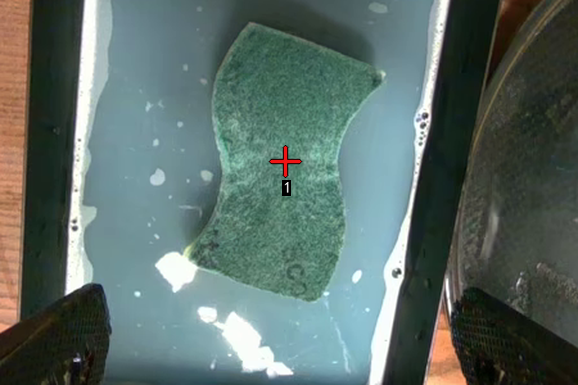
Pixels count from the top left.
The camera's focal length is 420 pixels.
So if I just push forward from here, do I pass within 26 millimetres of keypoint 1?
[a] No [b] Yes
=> [b]
